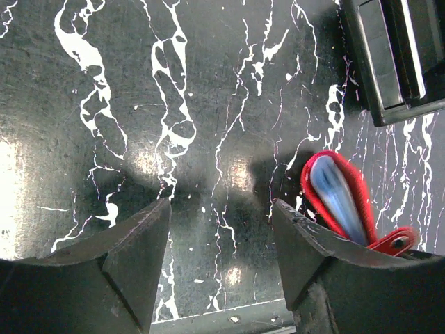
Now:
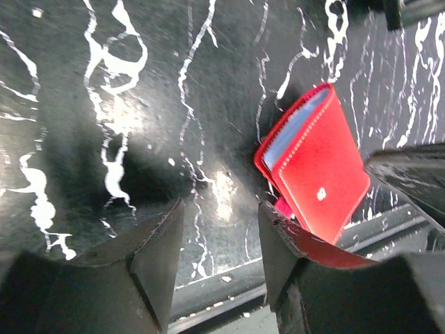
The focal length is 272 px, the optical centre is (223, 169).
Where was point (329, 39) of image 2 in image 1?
[329, 128]
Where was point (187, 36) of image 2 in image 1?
[224, 123]
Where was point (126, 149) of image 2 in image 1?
[173, 196]
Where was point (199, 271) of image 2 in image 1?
[214, 304]
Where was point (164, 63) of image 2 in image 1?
[207, 140]
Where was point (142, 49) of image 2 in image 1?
[194, 130]
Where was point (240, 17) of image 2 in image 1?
[262, 112]
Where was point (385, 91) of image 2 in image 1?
[379, 170]
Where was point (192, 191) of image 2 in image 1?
[216, 234]
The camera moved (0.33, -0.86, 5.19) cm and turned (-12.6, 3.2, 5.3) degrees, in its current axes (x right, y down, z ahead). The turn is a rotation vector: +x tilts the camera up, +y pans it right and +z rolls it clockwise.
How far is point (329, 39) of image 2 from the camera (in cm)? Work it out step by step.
Same point in image 1: (329, 128)
Lens distortion: small
Without the rotation = (329, 128) rotated by (12.6, -3.2, -5.3) degrees = (311, 56)
Disparity in x = 311 - 329 = -18 px
Pixels from centre = 311 - 223 = 88 px
Depth = (focal length * move right - pixels from centre * move ahead) / disparity = (272 * 0.33 - 88 * 5.19) / (-18) = (89.76 - 456.72) / (-18) = -366.96 / (-18) = 20.4 cm
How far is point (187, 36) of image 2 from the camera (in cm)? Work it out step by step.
Same point in image 1: (224, 123)
Lens distortion: small
Without the rotation = (224, 123) rotated by (12.6, -3.2, -5.3) degrees = (201, 59)
Disparity in y = 59 - 36 = 23 px
Pixels from centre = 59 - 169 = -110 px
Depth = (focal length * move down - pixels from centre * move ahead) / disparity = (272 * (-0.86) - (-110) * 5.19) / 23 = (-233.92 - (-570.9)) / 23 = 336.98 / 23 = 14.7 cm
